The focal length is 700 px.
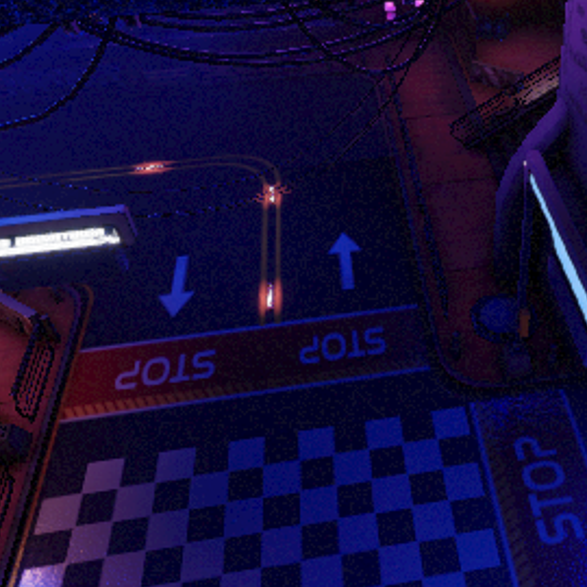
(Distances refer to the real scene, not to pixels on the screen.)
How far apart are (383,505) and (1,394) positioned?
1161 cm

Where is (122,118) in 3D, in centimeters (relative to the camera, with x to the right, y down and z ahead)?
(-721, -784, 3341)

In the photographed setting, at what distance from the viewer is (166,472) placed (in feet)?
63.1

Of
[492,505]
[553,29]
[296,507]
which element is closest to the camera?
[492,505]

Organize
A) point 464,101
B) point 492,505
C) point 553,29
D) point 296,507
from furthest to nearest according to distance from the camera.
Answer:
point 553,29
point 464,101
point 296,507
point 492,505

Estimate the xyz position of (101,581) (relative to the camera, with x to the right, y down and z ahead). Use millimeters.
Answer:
(-4185, 6623, 17434)

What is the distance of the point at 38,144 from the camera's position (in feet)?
107

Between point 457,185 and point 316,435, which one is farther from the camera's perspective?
point 457,185

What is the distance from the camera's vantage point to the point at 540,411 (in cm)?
1817

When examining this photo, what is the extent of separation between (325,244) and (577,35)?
11490 millimetres

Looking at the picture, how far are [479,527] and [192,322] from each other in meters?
11.2

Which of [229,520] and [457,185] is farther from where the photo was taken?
[457,185]

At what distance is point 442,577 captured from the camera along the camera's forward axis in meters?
15.6

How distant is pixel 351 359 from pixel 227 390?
11.9ft

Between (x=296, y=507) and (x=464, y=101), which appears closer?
(x=296, y=507)

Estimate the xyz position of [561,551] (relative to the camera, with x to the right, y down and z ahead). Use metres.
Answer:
(6.28, 6.05, 15.39)

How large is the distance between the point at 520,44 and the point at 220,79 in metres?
14.8

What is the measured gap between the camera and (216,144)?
3070cm

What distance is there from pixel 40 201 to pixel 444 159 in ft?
51.5

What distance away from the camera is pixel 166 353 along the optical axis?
2236cm

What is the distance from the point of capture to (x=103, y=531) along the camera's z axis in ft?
60.3

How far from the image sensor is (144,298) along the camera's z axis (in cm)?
2432

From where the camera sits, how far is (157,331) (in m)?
23.1
